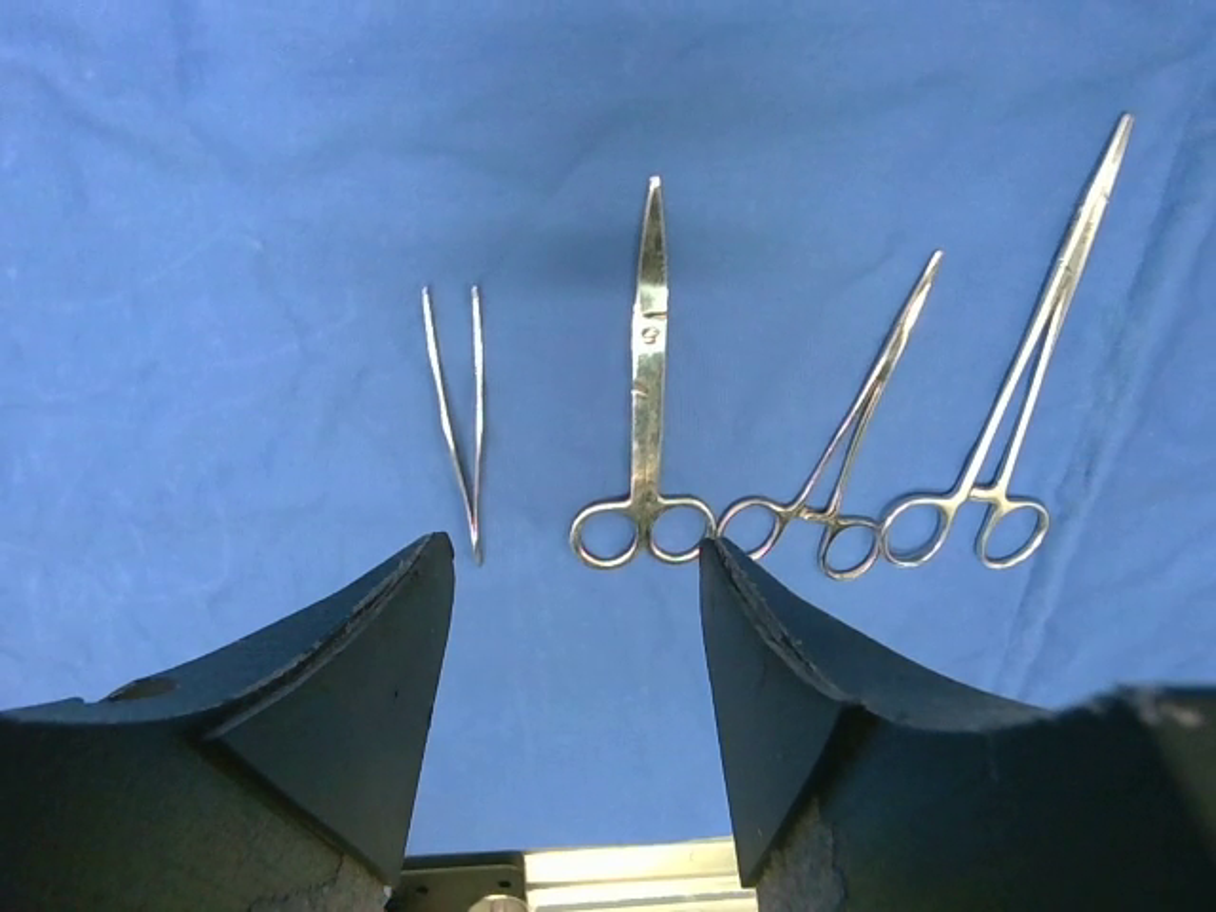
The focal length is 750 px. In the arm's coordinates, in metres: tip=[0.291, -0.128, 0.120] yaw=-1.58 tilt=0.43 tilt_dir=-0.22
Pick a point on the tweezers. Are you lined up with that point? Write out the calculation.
Tweezers: pixel (479, 405)
Spot straight below the gripper: (562, 372)
Error right in the picture ≈ -0.027 m
Error up in the picture ≈ -0.010 m
Picture right, in the arm's axes = (cos(yaw), sin(yaw)) = (cos(-1.58), sin(-1.58)) = (-0.009, -1.000)
Picture up, in the arm's axes = (-sin(yaw), cos(yaw)) = (1.000, -0.009)
Move = error right × picture right + error up × picture up = -0.027 × (-0.009, -1.000) + (-0.010) × (1.000, -0.009) = (-0.010, 0.027) m
New position = tip + move = (0.291, -0.128) + (-0.010, 0.027) = (0.281, -0.101) m
Distance to move = √((-0.010)² + 0.027²) = 0.029 m
Lined up (within 0.02 m)? 0.029 ≥ 0.02, so no
